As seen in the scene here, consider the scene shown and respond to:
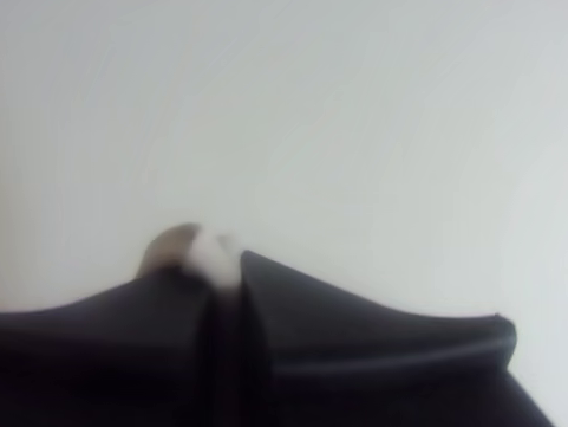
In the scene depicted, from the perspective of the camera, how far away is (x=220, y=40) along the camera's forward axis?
536 mm

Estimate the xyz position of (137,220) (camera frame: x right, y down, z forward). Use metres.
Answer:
(-0.204, 0.013, 0.545)

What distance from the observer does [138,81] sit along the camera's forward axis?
0.549 metres

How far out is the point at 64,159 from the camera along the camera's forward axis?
561 millimetres

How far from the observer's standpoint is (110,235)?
0.550 m

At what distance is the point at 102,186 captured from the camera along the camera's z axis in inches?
21.74

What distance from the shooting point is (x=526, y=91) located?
494mm

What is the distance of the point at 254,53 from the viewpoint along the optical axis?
53.1cm

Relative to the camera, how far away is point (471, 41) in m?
0.501

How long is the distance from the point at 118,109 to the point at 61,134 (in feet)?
0.361

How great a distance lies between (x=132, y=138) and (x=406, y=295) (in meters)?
0.438

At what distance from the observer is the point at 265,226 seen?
530 millimetres

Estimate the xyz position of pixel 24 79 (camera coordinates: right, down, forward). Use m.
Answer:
(-0.452, -0.223, 0.575)

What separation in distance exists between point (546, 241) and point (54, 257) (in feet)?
2.408

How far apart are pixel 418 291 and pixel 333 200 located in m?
0.168

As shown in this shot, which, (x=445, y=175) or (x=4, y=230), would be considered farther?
(x=4, y=230)

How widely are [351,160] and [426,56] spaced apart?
0.183m

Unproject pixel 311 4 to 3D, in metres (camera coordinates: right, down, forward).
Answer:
(0.045, -0.294, 0.523)

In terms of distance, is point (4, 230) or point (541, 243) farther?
point (4, 230)

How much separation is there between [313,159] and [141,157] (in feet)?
0.793
